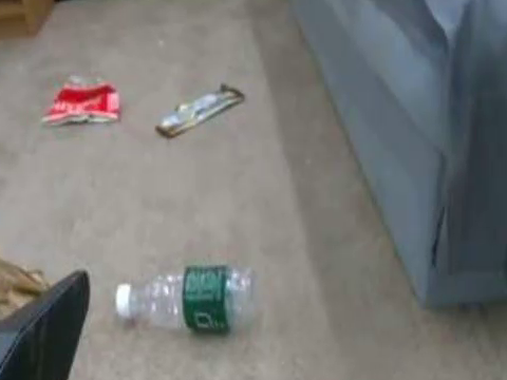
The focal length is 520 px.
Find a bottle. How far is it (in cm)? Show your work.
Pixel: (205, 299)
Edges: (116, 299), (252, 299)
Size in pixels = 252 - 116 = 136 px
True size: about 17.5 cm
Distance from the camera = focal length * true size / size in pixels = 520 * 17.5 / 136 = 66.9 cm
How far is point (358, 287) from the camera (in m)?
0.704
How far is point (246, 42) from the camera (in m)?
1.429
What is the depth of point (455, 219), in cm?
51.2
